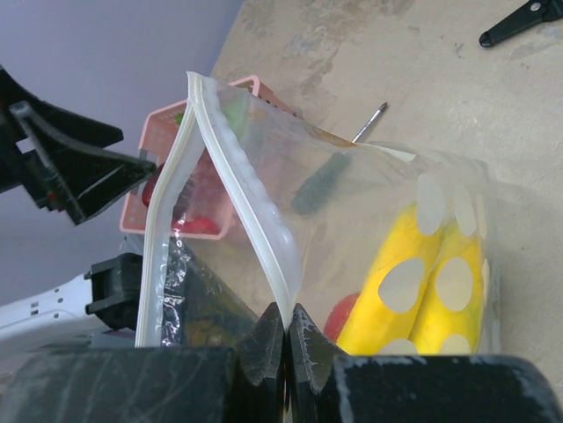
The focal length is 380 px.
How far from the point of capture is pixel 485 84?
359mm

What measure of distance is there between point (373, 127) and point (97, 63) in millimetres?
482

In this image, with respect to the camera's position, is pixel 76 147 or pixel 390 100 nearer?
pixel 76 147

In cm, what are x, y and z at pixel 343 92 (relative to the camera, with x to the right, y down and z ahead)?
(7.9, -15.0, 48.4)

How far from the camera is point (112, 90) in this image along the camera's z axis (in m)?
0.668

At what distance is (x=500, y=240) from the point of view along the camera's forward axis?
0.315 meters

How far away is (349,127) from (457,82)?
0.425ft

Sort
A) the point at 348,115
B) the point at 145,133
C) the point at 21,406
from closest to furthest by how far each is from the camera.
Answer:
the point at 21,406
the point at 348,115
the point at 145,133

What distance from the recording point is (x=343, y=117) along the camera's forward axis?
0.473 metres

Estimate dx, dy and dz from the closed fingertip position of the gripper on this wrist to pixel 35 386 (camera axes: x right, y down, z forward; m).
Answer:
(-0.022, -0.023, -0.114)

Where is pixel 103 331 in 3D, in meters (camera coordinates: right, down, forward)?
(-0.218, 0.147, 0.469)

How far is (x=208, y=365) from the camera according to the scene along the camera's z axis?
34 mm

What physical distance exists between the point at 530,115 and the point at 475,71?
7.5 centimetres

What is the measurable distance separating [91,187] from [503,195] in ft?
1.146

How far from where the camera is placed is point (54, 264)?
0.718 m

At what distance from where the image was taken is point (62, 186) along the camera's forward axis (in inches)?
11.88

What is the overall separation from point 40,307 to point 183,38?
510 millimetres

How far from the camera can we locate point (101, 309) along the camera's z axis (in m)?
0.440

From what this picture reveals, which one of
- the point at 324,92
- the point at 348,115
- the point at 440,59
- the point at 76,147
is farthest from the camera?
the point at 324,92

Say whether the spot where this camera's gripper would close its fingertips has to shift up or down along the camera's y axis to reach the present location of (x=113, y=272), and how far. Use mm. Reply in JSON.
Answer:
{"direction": "down", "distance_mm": 37}

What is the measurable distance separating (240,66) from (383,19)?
28.1cm

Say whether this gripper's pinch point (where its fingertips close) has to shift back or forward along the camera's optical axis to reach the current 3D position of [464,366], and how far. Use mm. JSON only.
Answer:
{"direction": "back", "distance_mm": 112}

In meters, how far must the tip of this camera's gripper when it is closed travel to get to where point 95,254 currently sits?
0.717

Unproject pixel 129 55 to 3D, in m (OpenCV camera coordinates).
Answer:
(-0.261, -0.269, 0.664)

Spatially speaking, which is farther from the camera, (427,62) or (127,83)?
(127,83)

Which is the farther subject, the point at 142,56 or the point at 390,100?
the point at 142,56

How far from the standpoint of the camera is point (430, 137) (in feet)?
1.260
